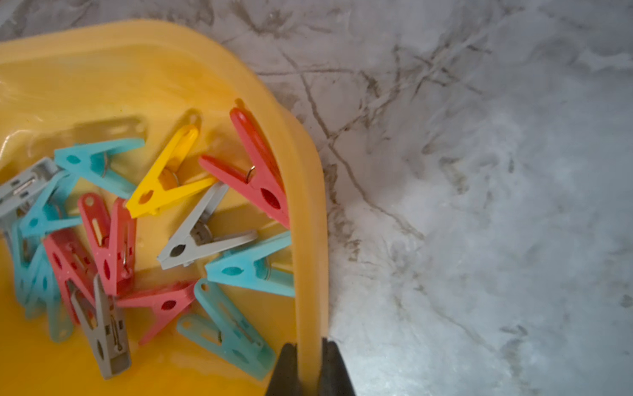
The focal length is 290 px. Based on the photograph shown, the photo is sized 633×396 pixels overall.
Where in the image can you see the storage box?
(311, 229)

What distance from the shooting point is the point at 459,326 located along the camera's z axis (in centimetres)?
12.9

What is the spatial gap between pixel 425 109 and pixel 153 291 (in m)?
0.159

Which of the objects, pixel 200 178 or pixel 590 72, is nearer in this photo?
pixel 590 72

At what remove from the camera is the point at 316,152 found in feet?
0.430

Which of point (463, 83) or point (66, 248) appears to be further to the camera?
point (66, 248)

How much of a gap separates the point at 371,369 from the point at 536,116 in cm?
12.6

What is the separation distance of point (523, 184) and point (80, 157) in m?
0.203

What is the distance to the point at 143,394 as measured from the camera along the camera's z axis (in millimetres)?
153

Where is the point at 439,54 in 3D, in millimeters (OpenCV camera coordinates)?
(48, -53, 113)

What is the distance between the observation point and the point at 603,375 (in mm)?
117

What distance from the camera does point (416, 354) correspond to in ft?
0.446

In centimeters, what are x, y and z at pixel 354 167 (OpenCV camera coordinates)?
(1.7, -1.3, 12.9)

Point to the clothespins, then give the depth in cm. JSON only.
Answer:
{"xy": [193, 242], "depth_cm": 13.9}

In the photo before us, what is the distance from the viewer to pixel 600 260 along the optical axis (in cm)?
11.0

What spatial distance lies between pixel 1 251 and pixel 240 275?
6.48 inches

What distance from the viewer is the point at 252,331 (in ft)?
0.493

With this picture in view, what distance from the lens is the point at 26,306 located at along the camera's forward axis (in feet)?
0.577
